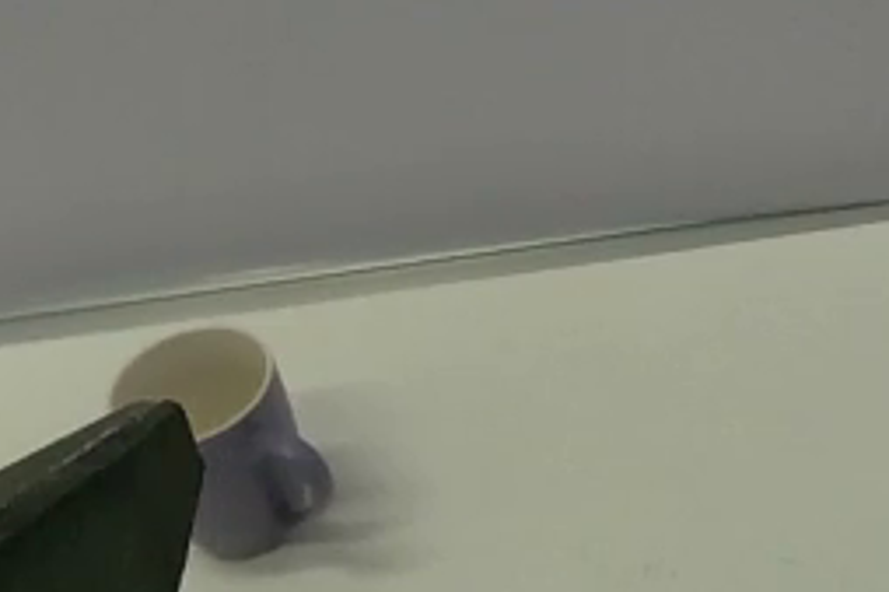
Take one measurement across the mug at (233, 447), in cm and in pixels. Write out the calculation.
Physical span ≈ 11.1 cm
Opposite edges: (168, 340), (285, 531)
Apparent span = sqrt((285 - 168)^2 + (531 - 340)^2) = 224 px
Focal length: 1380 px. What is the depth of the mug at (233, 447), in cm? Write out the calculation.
Depth = focal length * physical span / apparent span = 1380 * 11.1 / 224 = 68.4 cm
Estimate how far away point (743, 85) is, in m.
0.82
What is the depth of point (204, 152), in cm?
82.4
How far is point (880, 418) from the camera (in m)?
0.72
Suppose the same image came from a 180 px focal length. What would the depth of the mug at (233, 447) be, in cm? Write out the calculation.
Depth = focal length * physical span / apparent span = 180 * 11.1 / 224 = 8.9 cm
